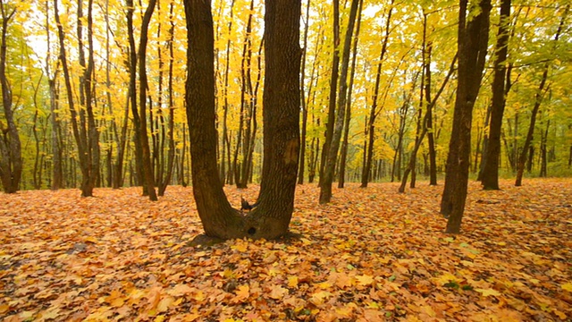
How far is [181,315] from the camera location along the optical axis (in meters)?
2.36

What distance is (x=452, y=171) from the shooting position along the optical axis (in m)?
5.43

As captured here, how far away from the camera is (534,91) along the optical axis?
7.86 m

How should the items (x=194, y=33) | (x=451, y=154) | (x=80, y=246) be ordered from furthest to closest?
(x=451, y=154) → (x=80, y=246) → (x=194, y=33)

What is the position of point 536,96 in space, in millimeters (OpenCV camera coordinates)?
(9386, -2426, 8570)

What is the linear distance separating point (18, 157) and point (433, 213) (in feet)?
53.7

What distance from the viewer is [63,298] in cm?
268

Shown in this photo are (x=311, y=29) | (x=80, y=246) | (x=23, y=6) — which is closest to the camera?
(x=80, y=246)

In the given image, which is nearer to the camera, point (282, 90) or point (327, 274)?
point (327, 274)

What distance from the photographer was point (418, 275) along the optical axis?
311cm

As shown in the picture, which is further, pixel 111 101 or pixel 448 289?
pixel 111 101

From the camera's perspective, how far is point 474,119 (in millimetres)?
23016

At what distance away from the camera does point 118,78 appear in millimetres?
14422

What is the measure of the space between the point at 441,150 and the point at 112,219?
93.2ft

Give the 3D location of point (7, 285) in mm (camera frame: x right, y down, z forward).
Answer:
(-3504, 1569, 2881)

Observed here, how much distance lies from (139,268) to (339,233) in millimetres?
3458

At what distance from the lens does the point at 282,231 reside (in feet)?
13.3

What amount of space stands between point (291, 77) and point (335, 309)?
128 inches

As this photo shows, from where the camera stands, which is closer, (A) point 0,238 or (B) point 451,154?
(A) point 0,238

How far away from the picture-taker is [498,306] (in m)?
2.50

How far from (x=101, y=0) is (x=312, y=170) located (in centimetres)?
1567

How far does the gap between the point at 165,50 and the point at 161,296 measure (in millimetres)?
10622

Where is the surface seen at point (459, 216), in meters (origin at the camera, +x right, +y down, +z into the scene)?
(3.45, 1.09, 4.55)
